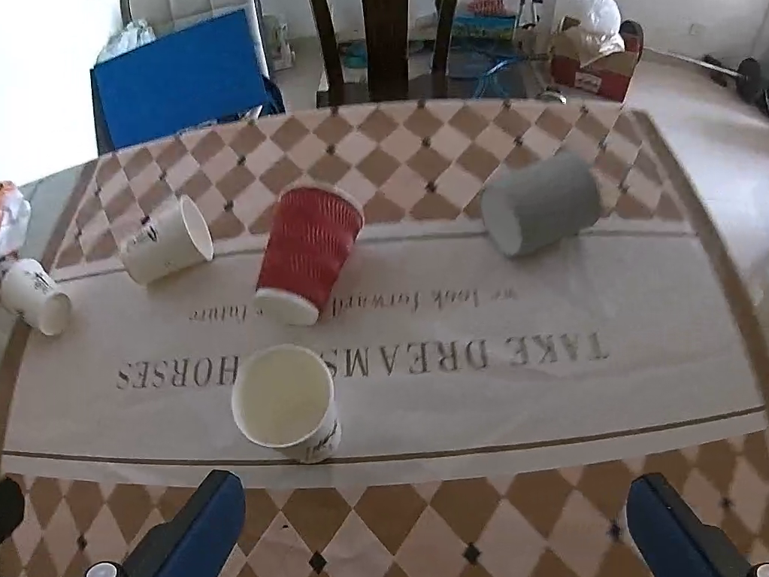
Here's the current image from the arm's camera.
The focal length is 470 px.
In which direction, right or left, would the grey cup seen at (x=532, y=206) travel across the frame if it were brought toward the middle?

left

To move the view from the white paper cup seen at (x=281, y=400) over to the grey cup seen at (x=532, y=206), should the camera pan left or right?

right

